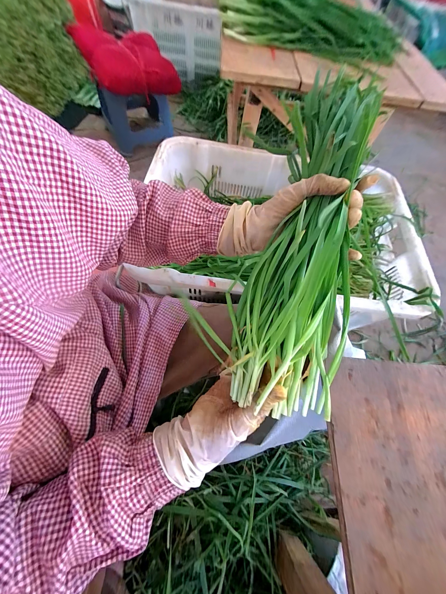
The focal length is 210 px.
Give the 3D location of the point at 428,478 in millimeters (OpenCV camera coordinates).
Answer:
(223, 197, 230)

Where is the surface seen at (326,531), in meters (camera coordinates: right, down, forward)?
(0.203, 0.458, 0.414)

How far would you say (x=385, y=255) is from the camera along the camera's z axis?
56.3cm

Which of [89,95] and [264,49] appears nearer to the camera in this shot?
[264,49]

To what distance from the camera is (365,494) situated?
21.9cm

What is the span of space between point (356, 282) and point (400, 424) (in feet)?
1.183

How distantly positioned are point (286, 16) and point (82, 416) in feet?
3.357

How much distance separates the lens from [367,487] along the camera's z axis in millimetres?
220

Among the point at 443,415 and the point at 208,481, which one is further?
the point at 208,481

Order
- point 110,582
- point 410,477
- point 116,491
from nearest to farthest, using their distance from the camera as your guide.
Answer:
point 116,491 → point 410,477 → point 110,582

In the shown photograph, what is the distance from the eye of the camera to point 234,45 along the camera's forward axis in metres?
0.564

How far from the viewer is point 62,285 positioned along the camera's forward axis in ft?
0.684

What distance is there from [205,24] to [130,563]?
226.3 cm

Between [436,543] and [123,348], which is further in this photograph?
[123,348]

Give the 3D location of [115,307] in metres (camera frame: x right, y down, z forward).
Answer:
(-0.183, 0.018, 0.361)

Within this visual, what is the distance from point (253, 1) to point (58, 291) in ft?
2.985

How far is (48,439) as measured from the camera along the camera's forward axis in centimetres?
22.5

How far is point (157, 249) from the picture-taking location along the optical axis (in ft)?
1.142

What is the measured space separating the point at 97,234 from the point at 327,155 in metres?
0.265

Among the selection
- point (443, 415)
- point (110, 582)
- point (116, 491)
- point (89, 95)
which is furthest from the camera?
point (89, 95)

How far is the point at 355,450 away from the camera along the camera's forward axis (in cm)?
23.6

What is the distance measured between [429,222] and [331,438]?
4.501 ft

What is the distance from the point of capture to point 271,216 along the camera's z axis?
0.247m
